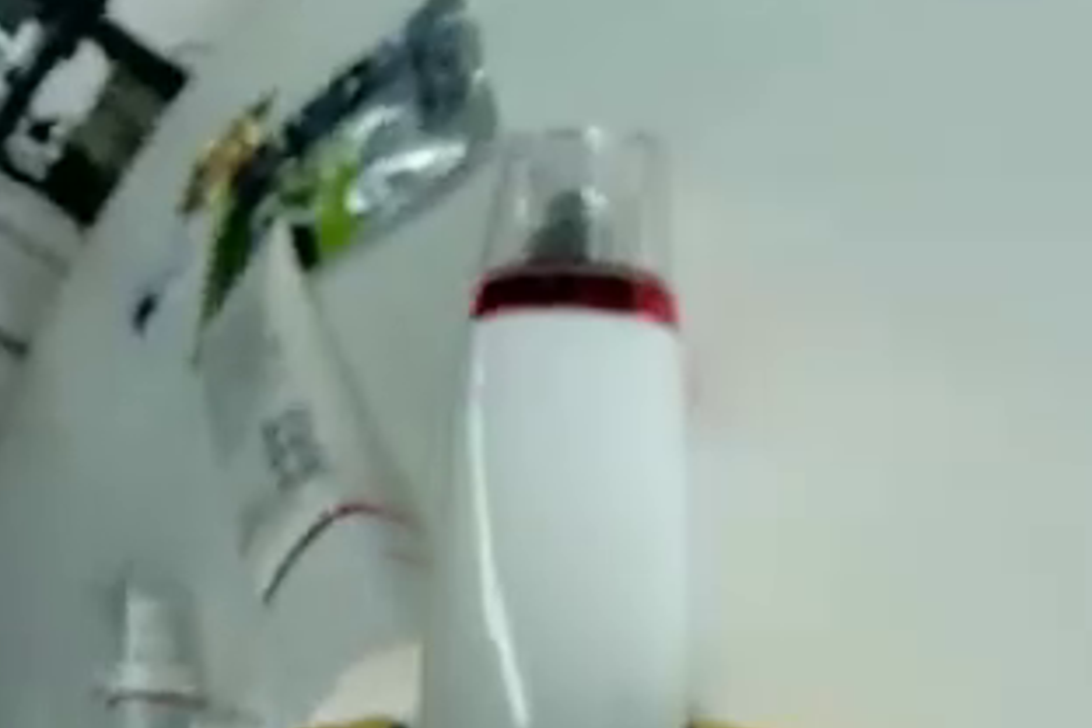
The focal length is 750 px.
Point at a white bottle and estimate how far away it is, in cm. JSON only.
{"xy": [565, 631], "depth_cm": 9.4}
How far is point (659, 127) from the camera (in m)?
0.187
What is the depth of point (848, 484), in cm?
12.4
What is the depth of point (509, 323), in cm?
11.8
